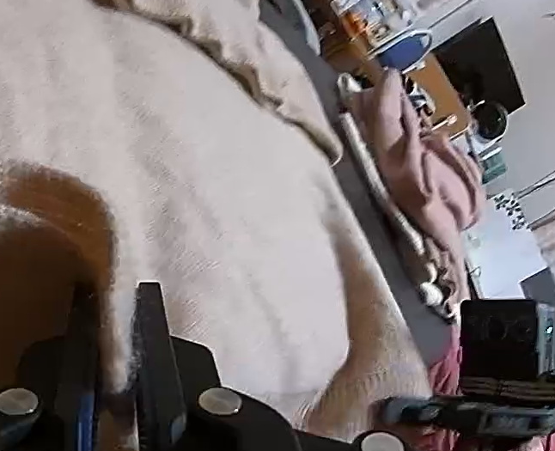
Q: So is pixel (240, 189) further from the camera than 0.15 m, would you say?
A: Yes
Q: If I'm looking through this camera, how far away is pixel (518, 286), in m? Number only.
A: 2.94
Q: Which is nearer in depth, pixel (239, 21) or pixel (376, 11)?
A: pixel (239, 21)
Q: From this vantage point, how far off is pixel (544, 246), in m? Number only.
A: 2.99
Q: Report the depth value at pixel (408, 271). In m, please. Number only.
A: 0.73
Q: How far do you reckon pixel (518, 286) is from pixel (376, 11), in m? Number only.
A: 1.98
